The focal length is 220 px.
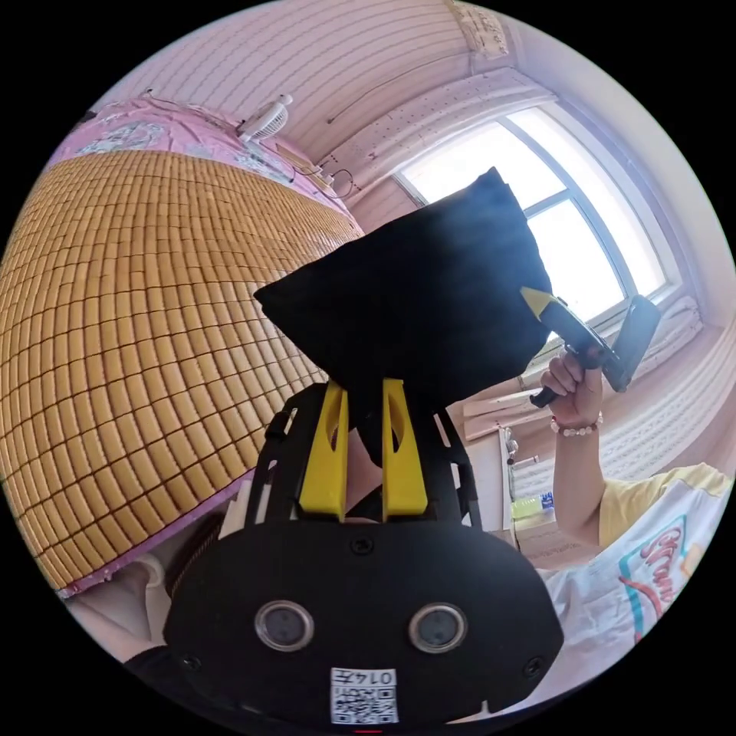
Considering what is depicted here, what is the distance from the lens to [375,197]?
1340 mm

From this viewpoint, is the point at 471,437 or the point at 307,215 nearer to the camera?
the point at 307,215

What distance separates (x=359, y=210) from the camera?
1.407 meters

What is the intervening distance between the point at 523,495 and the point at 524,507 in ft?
0.395

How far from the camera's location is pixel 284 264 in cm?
41.9

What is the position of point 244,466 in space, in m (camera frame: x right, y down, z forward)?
(-0.146, 0.105, 0.213)

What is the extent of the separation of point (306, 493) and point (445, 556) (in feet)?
0.148

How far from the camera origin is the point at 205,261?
0.264m

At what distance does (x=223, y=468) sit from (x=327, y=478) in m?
0.206

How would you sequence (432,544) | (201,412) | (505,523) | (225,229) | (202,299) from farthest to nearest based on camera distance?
1. (505,523)
2. (225,229)
3. (202,299)
4. (201,412)
5. (432,544)

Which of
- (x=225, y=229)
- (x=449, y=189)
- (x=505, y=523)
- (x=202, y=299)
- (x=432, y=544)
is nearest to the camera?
(x=432, y=544)

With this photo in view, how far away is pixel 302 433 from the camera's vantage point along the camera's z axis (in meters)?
0.082

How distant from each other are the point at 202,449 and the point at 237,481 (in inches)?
2.10

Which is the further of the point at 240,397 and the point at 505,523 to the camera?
the point at 505,523

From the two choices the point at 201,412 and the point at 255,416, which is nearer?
the point at 201,412

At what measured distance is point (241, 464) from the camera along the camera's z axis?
0.212 metres

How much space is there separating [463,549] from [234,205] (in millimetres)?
652

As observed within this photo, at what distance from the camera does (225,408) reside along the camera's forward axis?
8.87 inches

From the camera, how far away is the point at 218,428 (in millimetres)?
209

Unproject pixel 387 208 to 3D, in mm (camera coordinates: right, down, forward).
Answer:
(129, -1255, 1346)

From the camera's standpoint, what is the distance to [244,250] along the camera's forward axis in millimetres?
341

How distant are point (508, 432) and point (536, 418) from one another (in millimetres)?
241

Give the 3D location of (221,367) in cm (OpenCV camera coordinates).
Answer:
(-19.1, -1.0, 24.0)
